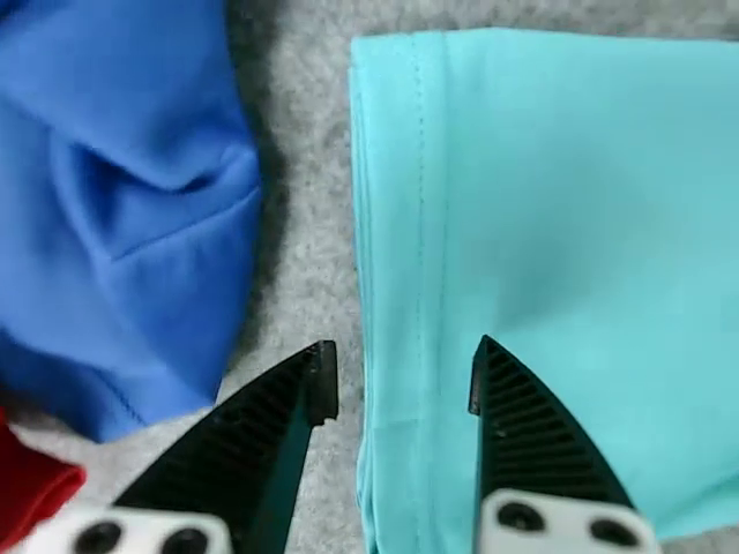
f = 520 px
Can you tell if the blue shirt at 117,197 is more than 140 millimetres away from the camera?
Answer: nope
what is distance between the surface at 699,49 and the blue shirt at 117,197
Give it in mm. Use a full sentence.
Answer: The actual distance between the surface at 699,49 and the blue shirt at 117,197 is close to 124 millimetres.
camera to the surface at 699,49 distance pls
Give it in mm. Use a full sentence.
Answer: Relative to the camera, the surface at 699,49 sits at a depth of 113 millimetres.
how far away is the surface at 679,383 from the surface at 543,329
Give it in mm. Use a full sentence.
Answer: The distance separating the surface at 543,329 and the surface at 679,383 is roughly 43 millimetres.
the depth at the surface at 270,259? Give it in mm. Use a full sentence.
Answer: In camera coordinates, the surface at 270,259 has a depth of 137 millimetres.
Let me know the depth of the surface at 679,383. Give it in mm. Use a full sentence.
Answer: The photo places the surface at 679,383 at a depth of 145 millimetres.
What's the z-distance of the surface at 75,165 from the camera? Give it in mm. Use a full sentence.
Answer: The photo places the surface at 75,165 at a depth of 90 millimetres.
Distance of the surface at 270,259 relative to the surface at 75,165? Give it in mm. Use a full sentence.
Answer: As the crow flies, the surface at 75,165 to the surface at 270,259 is 55 millimetres.
